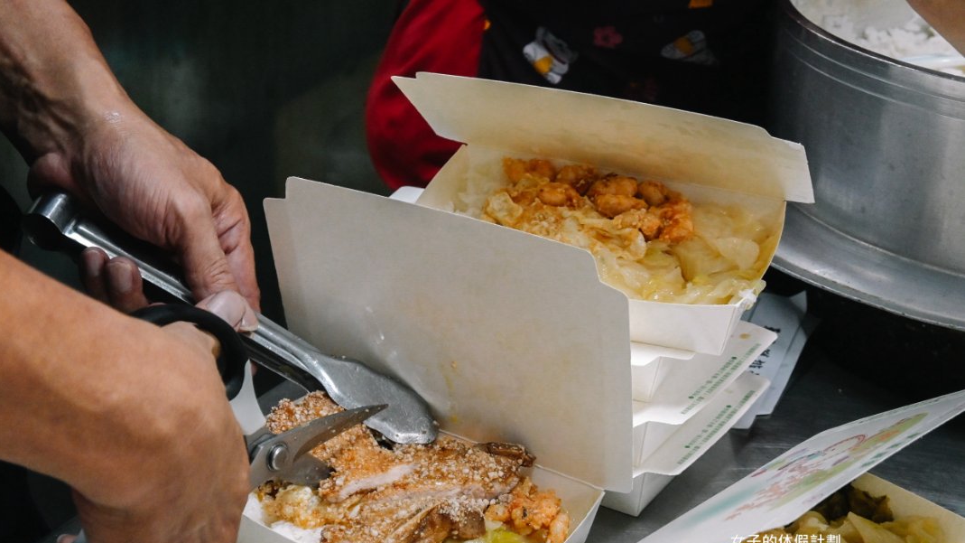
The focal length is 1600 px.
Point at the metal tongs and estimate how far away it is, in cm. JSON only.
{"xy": [260, 343], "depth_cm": 72.4}
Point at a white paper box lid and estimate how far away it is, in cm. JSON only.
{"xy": [612, 135], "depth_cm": 78.3}
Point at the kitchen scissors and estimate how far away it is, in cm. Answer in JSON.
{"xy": [257, 444], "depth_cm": 66.9}
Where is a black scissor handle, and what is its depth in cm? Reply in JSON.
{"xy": [232, 382], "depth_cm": 63.0}
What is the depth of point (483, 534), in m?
0.694
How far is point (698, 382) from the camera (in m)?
0.745
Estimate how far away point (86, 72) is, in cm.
75.9
